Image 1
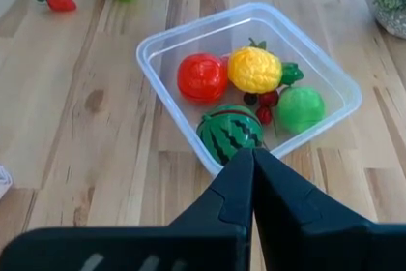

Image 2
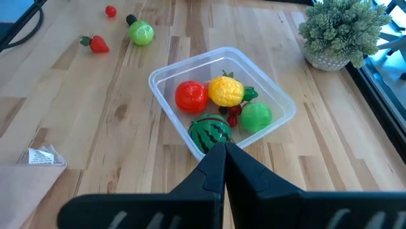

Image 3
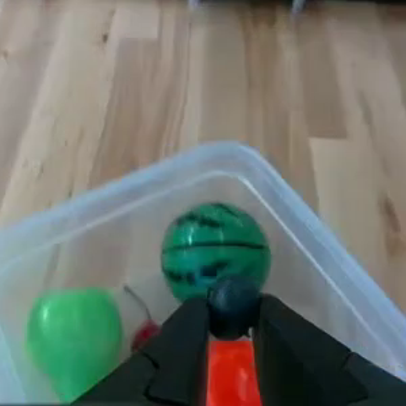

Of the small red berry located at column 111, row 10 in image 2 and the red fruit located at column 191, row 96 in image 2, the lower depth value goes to the red fruit.
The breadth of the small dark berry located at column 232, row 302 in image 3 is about 1 centimeter.
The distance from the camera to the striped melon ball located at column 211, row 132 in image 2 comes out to 28 centimeters.
